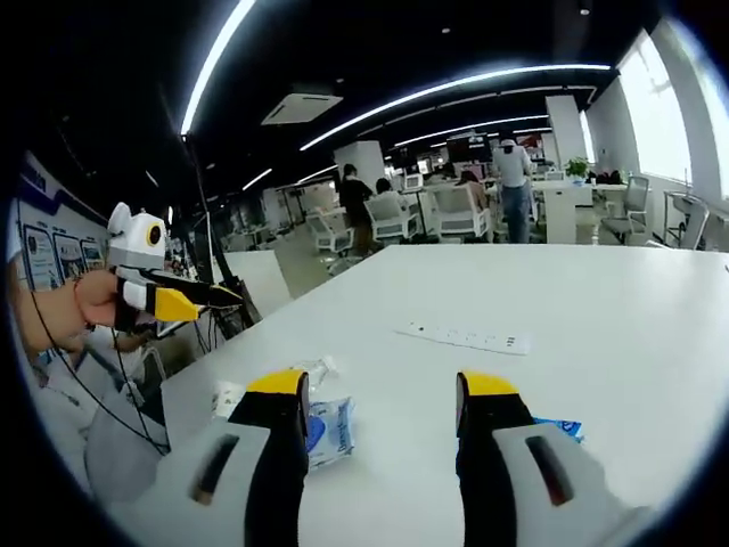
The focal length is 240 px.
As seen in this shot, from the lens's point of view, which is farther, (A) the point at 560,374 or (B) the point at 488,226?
(B) the point at 488,226

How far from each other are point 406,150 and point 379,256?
300.7 cm

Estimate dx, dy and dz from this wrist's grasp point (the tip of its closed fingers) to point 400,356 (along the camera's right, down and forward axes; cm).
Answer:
(3.5, 12.3, 31.9)

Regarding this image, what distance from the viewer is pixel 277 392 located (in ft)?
0.250

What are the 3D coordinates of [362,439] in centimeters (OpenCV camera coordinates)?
(-2.0, 25.0, 27.9)

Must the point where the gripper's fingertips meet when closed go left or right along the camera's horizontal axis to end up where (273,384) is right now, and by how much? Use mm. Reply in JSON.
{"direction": "left", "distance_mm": 52}

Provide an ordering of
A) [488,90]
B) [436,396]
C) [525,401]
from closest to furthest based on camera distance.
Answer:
1. [525,401]
2. [436,396]
3. [488,90]

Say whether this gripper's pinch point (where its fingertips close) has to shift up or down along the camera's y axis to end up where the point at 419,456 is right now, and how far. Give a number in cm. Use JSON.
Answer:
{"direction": "down", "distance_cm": 19.2}

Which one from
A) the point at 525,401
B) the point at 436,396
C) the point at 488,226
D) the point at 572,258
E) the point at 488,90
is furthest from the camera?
the point at 488,90

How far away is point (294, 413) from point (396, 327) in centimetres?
49.3

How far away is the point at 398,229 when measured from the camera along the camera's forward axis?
306.3 cm

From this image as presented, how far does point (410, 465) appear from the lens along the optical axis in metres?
0.224

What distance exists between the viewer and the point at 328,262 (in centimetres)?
397.9

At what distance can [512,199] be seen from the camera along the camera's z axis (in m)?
2.296

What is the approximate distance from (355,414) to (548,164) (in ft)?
19.612

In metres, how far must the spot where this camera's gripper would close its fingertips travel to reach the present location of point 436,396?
0.265

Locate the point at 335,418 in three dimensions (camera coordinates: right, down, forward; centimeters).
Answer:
(-5.8, 21.6, 28.6)

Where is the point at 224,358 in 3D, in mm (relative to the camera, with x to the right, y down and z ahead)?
(-428, 263, 544)

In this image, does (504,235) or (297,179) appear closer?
(504,235)

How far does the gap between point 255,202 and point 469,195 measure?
4.950 metres

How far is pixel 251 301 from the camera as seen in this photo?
1.936 metres

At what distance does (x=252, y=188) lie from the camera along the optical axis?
16.539ft

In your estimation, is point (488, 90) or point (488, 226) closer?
point (488, 226)

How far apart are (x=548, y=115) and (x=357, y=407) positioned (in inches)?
244.54

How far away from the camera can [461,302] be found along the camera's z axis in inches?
22.52

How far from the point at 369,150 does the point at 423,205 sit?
3012 mm

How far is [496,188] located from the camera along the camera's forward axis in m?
2.761
